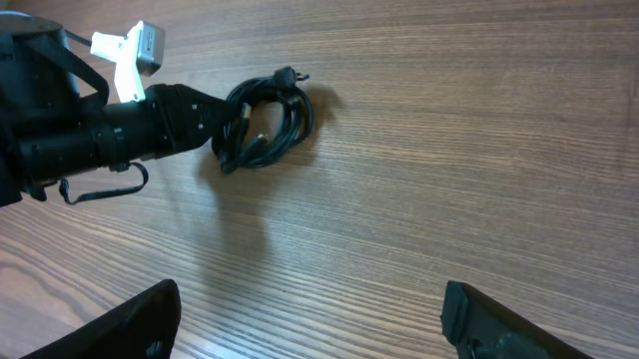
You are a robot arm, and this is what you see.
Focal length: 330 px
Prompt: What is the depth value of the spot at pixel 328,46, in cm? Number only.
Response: 38.1

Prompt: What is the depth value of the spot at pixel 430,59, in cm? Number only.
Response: 33.1

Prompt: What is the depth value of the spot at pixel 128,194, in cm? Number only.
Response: 44.4

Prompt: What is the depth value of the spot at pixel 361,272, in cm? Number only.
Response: 30.5

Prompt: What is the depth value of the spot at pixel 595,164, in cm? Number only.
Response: 25.8

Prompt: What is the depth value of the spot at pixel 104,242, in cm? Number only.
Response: 44.1

